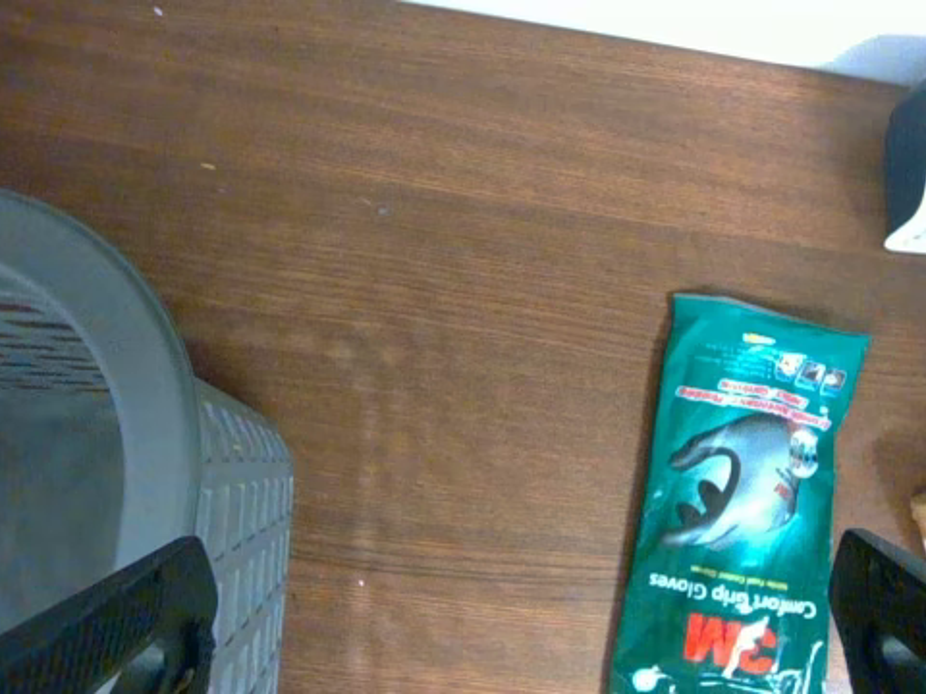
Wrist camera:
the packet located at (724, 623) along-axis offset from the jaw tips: 8 in
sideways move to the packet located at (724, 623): Right: 5 in
